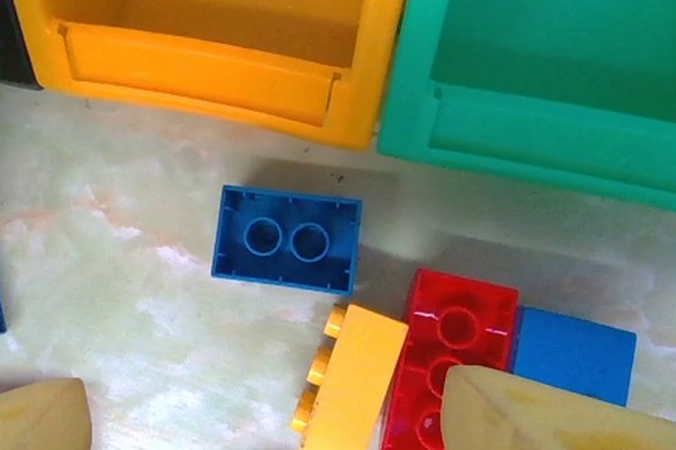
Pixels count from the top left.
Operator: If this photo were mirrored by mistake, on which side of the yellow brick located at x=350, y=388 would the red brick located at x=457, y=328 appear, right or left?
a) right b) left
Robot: b
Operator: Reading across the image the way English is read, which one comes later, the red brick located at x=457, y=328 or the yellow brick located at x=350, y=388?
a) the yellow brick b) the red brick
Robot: b
